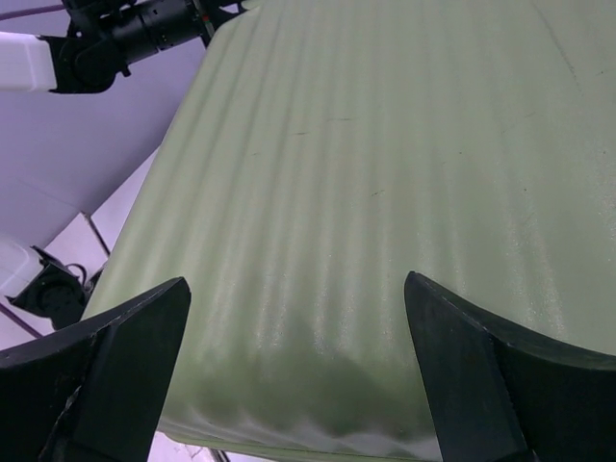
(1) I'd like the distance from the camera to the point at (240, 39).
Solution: approx. 33.7 cm
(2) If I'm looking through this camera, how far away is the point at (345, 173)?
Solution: approx. 20.5 cm
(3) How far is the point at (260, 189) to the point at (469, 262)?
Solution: approx. 12.2 cm
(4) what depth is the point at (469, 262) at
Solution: approx. 15.5 cm
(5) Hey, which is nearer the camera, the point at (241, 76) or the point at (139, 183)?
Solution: the point at (241, 76)
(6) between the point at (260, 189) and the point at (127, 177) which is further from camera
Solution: the point at (127, 177)
